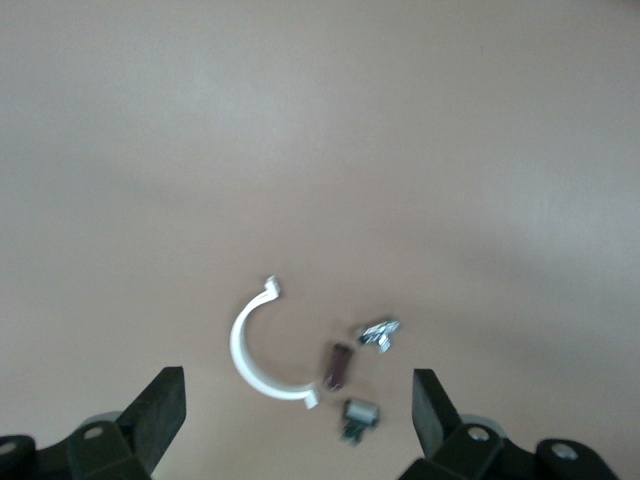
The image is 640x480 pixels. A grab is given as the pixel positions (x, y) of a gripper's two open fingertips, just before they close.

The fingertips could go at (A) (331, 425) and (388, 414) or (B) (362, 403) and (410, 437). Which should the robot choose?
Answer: A

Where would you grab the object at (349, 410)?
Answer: [[337, 418], [384, 422]]

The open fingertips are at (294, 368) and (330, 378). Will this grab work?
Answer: No

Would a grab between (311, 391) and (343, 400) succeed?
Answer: No

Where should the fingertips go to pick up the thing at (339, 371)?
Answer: [[322, 362], [352, 372]]

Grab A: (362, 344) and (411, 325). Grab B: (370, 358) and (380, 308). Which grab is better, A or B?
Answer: B

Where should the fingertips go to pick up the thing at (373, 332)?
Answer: [[371, 315], [385, 357]]

